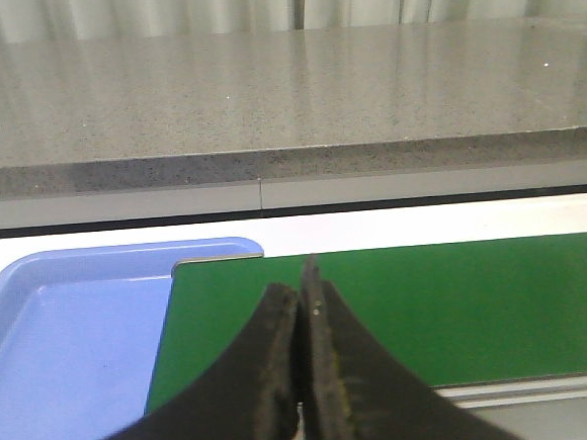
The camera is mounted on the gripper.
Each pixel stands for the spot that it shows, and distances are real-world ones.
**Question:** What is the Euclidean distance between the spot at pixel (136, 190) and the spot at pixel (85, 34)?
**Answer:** My estimate is 670 mm.

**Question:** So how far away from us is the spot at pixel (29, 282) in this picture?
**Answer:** 503 mm from the camera.

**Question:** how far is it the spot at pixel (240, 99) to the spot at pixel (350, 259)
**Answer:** That's roughly 375 mm.

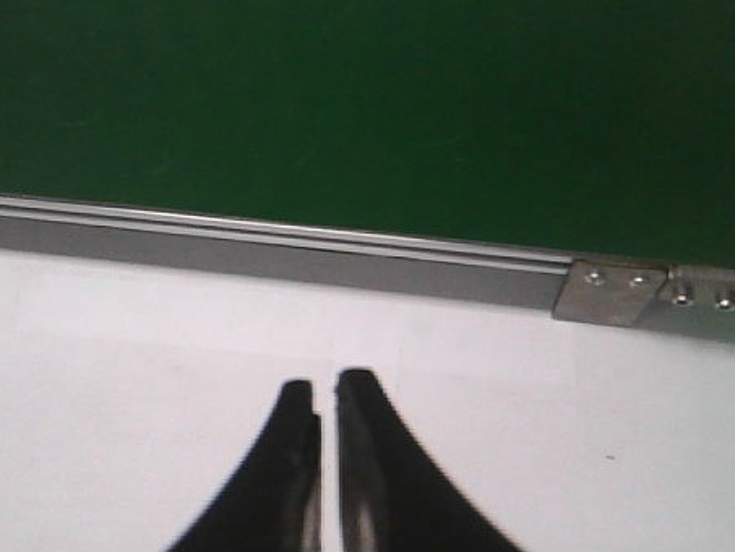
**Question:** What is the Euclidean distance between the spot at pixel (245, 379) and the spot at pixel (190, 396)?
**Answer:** My estimate is 25 mm.

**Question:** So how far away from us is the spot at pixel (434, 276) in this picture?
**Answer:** 352 mm from the camera.

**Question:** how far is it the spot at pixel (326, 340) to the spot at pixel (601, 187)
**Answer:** That's roughly 134 mm.

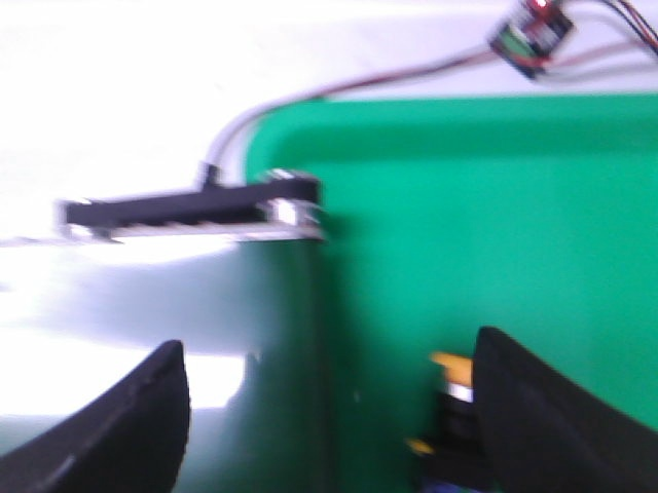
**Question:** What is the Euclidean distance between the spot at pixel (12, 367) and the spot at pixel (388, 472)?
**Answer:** My estimate is 158 mm.

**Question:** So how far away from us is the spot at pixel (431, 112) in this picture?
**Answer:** 240 mm from the camera.

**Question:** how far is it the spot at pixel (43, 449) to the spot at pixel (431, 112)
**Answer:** That's roughly 209 mm.

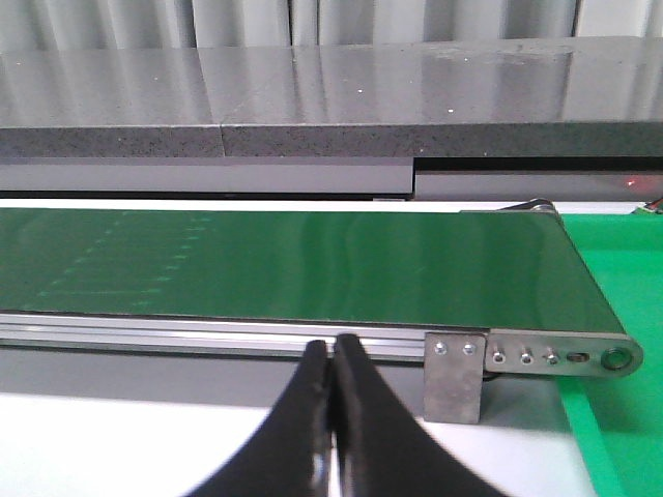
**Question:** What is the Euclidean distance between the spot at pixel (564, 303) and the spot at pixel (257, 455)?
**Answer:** My estimate is 263 mm.

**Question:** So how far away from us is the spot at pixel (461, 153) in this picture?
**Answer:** 530 mm from the camera.

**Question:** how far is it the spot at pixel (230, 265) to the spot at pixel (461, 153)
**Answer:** That's roughly 290 mm.

